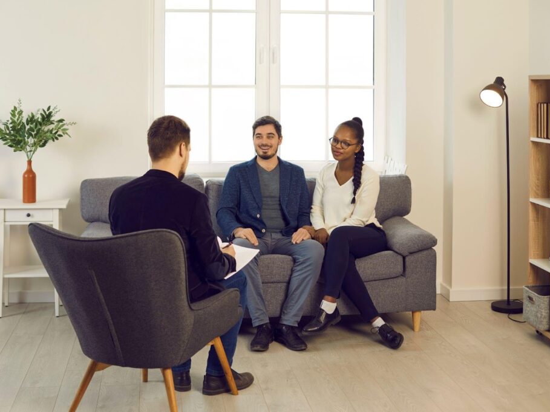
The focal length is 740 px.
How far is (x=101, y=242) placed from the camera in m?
2.53

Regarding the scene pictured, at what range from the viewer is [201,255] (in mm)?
2889

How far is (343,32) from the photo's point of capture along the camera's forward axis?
207 inches

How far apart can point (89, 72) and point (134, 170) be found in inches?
27.8

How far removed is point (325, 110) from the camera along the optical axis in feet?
17.3

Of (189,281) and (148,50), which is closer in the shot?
(189,281)

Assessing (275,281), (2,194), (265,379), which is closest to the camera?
(265,379)

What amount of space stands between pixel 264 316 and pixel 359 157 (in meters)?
1.11

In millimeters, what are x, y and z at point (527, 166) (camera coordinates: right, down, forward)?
(1698, -267, 5013)

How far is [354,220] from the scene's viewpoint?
437cm

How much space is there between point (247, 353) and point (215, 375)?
559mm

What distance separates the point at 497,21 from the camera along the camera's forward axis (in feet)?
16.0

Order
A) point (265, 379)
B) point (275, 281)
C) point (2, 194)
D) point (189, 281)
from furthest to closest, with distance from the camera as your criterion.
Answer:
point (2, 194)
point (275, 281)
point (265, 379)
point (189, 281)

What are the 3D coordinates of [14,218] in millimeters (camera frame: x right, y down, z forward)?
(-1615, 81, 4605)

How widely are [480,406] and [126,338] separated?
1554 millimetres

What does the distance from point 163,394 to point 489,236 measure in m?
2.62

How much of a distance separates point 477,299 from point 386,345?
1221mm

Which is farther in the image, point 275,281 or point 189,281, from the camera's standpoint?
point 275,281

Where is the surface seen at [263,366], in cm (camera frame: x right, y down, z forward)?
(-6, 81, 374)

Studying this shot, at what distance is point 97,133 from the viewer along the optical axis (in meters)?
4.95

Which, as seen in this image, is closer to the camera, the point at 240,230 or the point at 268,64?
the point at 240,230

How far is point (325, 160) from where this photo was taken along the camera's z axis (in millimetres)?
5303

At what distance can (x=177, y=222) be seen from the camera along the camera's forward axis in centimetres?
284
